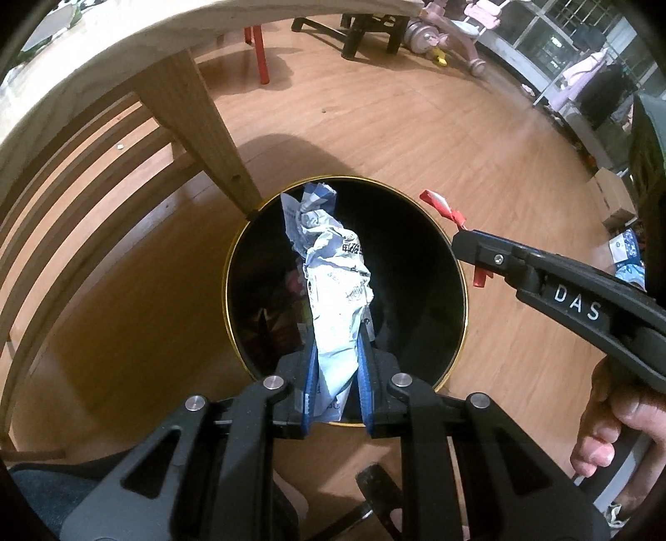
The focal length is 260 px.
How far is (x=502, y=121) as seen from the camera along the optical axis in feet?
3.34

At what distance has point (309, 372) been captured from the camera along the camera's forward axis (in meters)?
0.08

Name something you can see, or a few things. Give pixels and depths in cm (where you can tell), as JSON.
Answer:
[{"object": "wooden table leg", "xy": [208, 125], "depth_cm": 18.2}, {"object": "red wrapper", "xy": [441, 208]}]

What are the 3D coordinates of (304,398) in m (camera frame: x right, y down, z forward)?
(-0.009, 0.039, 0.071)

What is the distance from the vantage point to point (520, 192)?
817 mm

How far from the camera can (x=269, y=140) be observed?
0.57 metres

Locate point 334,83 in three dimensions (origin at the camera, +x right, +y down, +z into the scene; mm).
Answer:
(2, -644, 712)

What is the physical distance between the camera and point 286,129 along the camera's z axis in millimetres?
594

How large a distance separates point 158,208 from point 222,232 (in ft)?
0.58

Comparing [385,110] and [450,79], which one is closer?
[385,110]

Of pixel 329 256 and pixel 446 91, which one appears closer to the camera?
pixel 329 256

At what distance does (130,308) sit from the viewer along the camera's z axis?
0.39m

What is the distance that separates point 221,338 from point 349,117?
26.57 inches

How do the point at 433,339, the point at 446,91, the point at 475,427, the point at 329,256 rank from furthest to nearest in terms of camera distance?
the point at 446,91, the point at 433,339, the point at 329,256, the point at 475,427

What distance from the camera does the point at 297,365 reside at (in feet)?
0.29

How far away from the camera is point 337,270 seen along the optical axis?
0.13m

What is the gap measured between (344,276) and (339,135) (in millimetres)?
630

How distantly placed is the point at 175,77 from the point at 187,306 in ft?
1.33
